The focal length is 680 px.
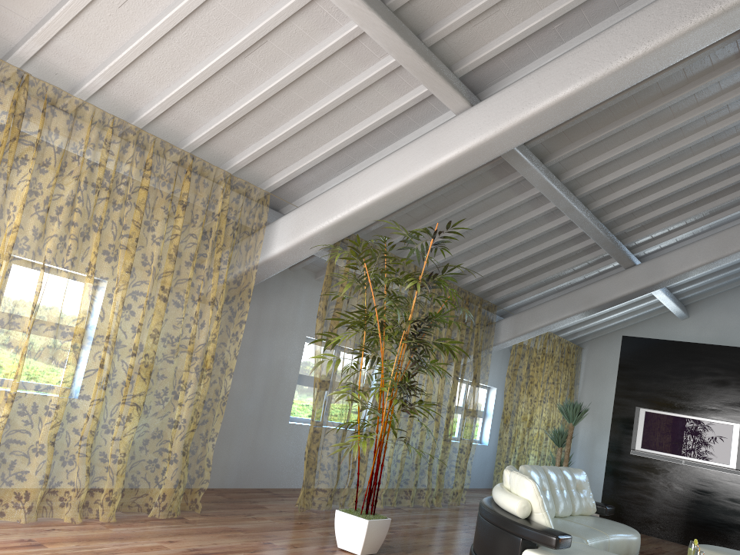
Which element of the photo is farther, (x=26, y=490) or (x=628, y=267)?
(x=26, y=490)

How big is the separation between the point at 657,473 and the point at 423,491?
12.4 ft

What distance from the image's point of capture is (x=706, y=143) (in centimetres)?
647

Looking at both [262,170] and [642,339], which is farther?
[642,339]

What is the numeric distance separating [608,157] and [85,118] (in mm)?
7826

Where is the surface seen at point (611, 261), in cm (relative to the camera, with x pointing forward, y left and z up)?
(861, -306, 20)

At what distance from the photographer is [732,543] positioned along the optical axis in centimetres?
831

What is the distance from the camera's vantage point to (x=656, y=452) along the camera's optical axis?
9.02 m

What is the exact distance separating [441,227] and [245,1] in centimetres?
351

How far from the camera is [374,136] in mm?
5394

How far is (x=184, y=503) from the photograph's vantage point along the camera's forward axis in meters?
8.86

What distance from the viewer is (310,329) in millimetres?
7368

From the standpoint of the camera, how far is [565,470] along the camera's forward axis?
6.31 m

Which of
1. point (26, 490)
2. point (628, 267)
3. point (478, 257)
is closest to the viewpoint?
point (478, 257)

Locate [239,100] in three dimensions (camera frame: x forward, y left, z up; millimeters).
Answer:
(4730, 903, 1225)

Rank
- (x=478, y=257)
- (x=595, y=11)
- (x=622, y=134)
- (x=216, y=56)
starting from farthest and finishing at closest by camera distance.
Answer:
(x=478, y=257) > (x=622, y=134) > (x=595, y=11) > (x=216, y=56)

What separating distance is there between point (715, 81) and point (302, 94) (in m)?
3.34

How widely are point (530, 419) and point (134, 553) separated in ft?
56.7

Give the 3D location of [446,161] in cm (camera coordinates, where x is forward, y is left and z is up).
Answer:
(487, -54, 83)

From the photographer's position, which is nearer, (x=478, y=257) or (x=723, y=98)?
(x=723, y=98)

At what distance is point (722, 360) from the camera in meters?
8.88

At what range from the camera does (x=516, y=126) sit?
4625mm

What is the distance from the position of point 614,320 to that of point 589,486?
16.5 ft
